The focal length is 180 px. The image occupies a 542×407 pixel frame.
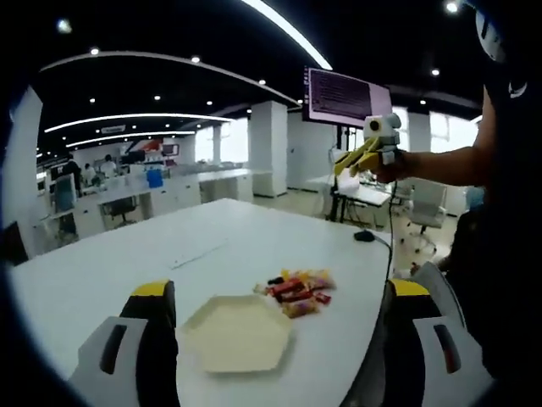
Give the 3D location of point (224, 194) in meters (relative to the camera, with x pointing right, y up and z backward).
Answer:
(-1.075, 0.234, -3.488)

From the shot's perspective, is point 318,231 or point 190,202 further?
point 190,202

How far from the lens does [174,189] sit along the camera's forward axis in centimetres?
221.2

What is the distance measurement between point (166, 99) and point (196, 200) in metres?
3.327

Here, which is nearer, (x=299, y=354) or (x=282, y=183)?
(x=299, y=354)

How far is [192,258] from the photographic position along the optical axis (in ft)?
1.861

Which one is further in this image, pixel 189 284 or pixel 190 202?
pixel 190 202

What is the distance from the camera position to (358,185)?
1148mm

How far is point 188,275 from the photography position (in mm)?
474

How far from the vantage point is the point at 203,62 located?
200.5 centimetres

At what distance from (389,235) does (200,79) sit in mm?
4173

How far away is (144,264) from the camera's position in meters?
0.481

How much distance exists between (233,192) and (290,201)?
1.616 meters

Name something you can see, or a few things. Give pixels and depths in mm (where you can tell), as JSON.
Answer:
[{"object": "cream hexagonal plate", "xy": [235, 333], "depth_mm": 292}, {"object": "monitor", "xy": [347, 97], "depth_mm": 824}, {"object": "white strip", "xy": [199, 254], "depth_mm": 592}, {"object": "white table", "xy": [102, 280]}]

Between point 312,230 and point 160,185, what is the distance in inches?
89.03

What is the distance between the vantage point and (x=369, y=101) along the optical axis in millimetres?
842

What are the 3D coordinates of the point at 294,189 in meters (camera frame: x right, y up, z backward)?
(0.501, 0.527, -5.623)

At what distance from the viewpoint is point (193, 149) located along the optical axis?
212.53 inches
